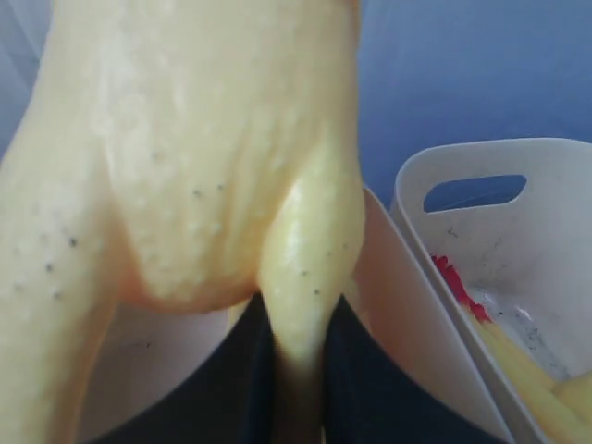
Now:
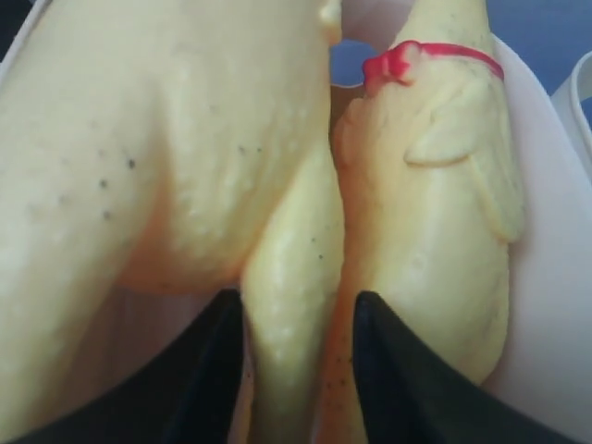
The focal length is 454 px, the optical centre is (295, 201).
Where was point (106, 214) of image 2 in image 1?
moved
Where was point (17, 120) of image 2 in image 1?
out of view
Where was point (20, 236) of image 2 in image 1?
out of view
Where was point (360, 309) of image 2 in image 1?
on the gripper
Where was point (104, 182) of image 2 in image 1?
moved
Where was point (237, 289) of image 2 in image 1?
moved
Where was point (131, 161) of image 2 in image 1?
moved
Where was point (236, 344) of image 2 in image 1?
on the gripper
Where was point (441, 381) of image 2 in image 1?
on the gripper
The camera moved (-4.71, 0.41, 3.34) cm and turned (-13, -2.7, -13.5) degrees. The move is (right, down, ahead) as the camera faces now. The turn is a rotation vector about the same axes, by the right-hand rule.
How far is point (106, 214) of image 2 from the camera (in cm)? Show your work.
Same point in image 1: it moved, so can't triangulate
Depth by eye ~ 8.3 cm
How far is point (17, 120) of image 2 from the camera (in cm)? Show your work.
Same point in image 1: out of view, so can't triangulate
Depth by eye ~ 8.4 cm
